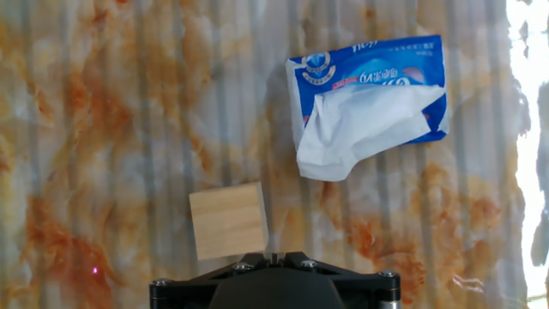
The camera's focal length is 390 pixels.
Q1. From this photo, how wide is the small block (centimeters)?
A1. Around 6 cm

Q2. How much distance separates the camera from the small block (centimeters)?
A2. Around 34 cm

